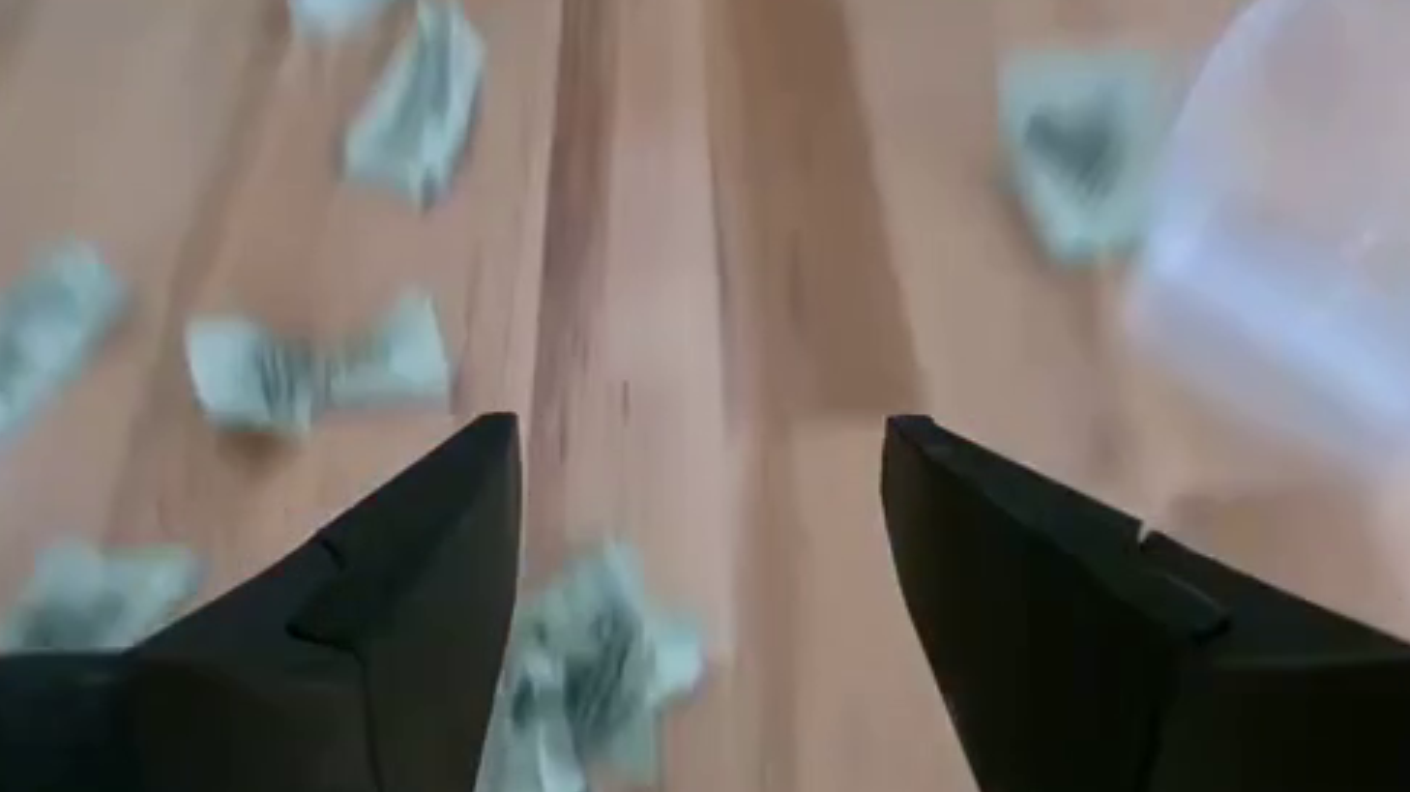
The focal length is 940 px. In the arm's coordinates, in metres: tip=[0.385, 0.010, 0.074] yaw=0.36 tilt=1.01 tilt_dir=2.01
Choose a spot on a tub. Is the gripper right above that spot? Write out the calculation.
Tub: pixel (1362, 201)
Spot straight below the gripper: (736, 658)
Error right in the image ≈ 0.153 m
Error up in the image ≈ 0.098 m
Image right, in the arm's axes = (cos(yaw), sin(yaw)) = (cos(0.36), sin(0.36)) = (0.936, 0.352)
Image up, in the arm's axes = (-sin(yaw), cos(yaw)) = (-0.352, 0.936)
Move = error right * image right + error up * image up = 0.153 * (0.936, 0.352) + 0.098 * (-0.352, 0.936) = (0.109, 0.146) m
Target = tip + move = (0.385, 0.010) + (0.109, 0.146) = (0.494, 0.156) m
Distance to move = sqrt(0.109^2 + 0.146^2) = 0.182 m
Lined up (within 0.02 m)? 0.182 >= 0.02, so no
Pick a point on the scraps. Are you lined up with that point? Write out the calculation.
Scraps: pixel (416, 97)
Spot straight below the gripper: (736, 658)
Error right in the image ≈ -0.083 m
Error up in the image ≈ 0.160 m
Image right, in the arm's axes = (cos(yaw), sin(yaw)) = (cos(0.36), sin(0.36)) = (0.936, 0.352)
Image up, in the arm's axes = (-sin(yaw), cos(yaw)) = (-0.352, 0.936)
Move = error right * image right + error up * image up = -0.083 * (0.936, 0.352) + 0.160 * (-0.352, 0.936) = (-0.134, 0.121) m
Target = tip + move = (0.385, 0.010) + (-0.134, 0.121) = (0.251, 0.131) m
Distance to move = sqrt((-0.134)^2 + 0.121^2) = 0.181 m
Lined up (within 0.02 m)? 0.181 >= 0.02, so no
